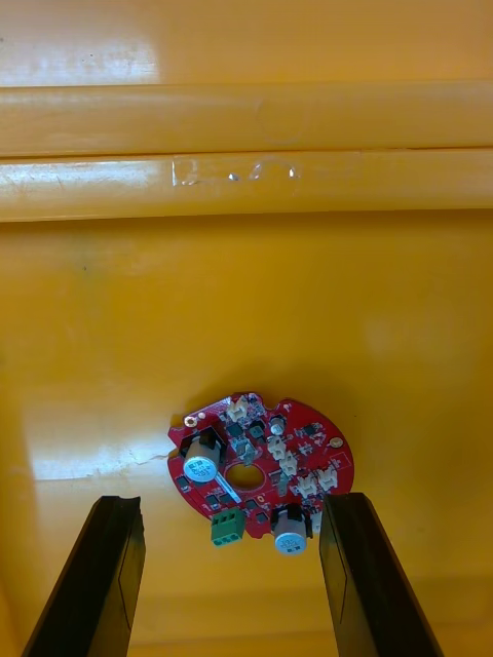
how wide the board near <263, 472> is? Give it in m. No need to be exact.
0.09 metres.
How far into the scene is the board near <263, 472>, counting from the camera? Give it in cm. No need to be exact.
20 centimetres.
